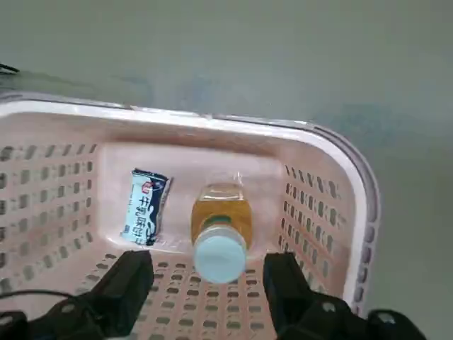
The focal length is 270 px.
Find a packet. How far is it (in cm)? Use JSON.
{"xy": [144, 215], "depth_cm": 33.4}
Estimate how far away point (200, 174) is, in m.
0.350
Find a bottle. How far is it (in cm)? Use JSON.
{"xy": [219, 221], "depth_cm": 22.4}
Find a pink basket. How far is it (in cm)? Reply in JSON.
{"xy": [349, 163], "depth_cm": 17.9}
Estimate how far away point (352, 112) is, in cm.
34.4
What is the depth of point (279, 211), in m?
0.347
